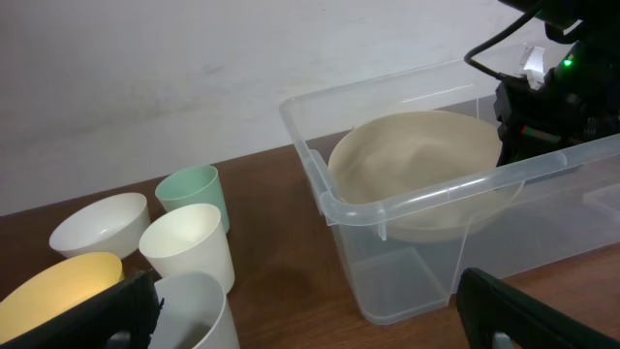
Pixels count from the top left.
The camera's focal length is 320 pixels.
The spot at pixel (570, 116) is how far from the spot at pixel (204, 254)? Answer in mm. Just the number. 321
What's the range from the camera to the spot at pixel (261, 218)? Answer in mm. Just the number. 429
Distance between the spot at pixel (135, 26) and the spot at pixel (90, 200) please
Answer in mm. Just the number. 313
